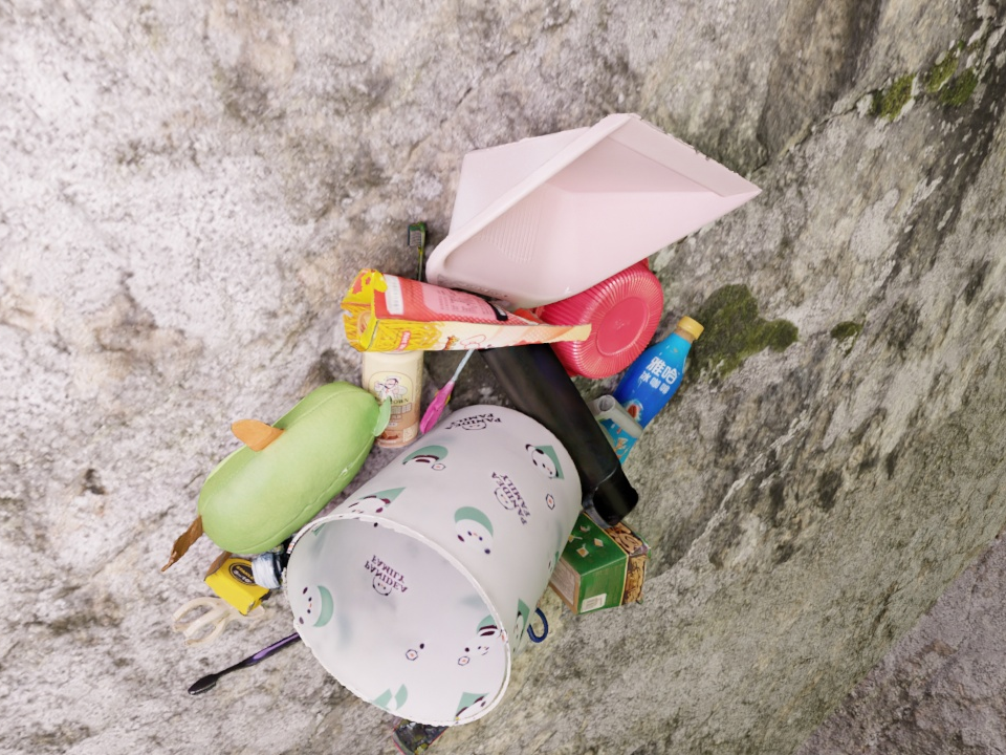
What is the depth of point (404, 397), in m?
0.909
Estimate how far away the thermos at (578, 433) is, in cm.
102.3
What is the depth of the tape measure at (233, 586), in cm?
95.4
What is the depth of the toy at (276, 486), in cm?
88.5
